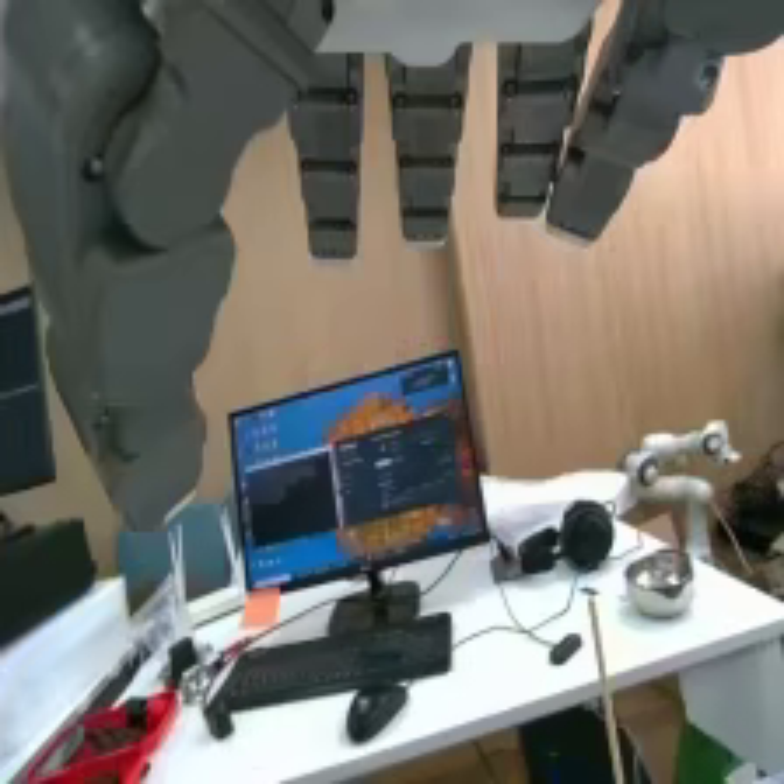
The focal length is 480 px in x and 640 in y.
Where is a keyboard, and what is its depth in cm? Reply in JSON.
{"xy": [421, 649], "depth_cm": 84.3}
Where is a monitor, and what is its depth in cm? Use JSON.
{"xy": [369, 474], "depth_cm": 105.3}
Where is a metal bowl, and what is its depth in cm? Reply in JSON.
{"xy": [659, 582], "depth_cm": 78.0}
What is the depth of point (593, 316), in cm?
264.3
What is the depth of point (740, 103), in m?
2.77
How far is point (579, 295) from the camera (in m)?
2.64
